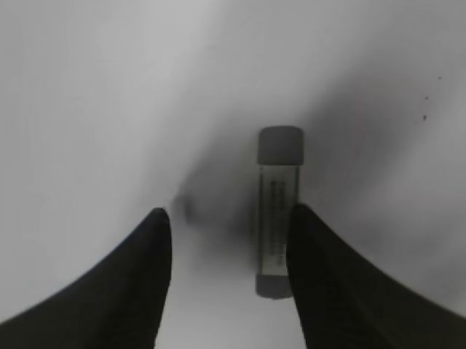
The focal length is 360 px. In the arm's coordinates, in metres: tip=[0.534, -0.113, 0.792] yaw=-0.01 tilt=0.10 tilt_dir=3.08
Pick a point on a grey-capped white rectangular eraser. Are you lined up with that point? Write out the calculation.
Grey-capped white rectangular eraser: pixel (278, 211)
Spot straight below the gripper: (231, 233)
Offset right in the image ≈ 0.016 m
Offset up in the image ≈ 0.011 m
Image right, in the arm's axes = (cos(yaw), sin(yaw)) = (cos(-0.01), sin(-0.01)) = (1.000, -0.010)
Image up, in the arm's axes = (-sin(yaw), cos(yaw)) = (0.010, 1.000)
Move = offset right × image right + offset up × image up = 0.016 × (1.000, -0.010) + 0.011 × (0.010, 1.000) = (0.016, 0.011) m
New position = tip + move = (0.534, -0.113) + (0.016, 0.011) = (0.550, -0.102) m
Distance to move = √(0.016² + 0.011²) = 0.019 m
Lined up (within 0.02 m)? 0.019 < 0.02, so yes
